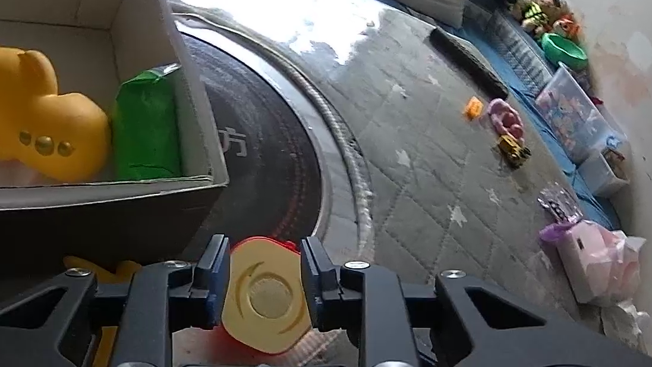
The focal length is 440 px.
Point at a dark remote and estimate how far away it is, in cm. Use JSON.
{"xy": [471, 60], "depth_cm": 62.7}
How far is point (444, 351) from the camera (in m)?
0.078
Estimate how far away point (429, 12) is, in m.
1.892
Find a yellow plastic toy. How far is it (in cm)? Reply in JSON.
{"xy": [25, 108], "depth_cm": 17.6}
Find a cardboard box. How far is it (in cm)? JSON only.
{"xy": [167, 31], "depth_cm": 22.1}
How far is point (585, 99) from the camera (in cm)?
156.1
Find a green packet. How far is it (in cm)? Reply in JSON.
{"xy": [147, 126], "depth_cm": 19.9}
